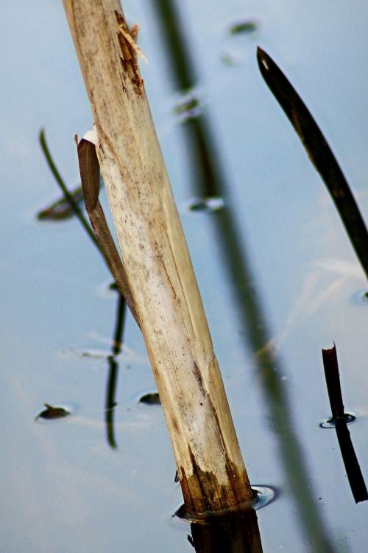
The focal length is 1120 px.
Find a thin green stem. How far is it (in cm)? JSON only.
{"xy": [64, 188], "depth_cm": 36.4}
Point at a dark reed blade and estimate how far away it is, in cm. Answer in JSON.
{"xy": [99, 220], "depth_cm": 26.8}
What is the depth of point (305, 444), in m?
0.293
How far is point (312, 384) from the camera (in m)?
0.311
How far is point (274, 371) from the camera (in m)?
0.319
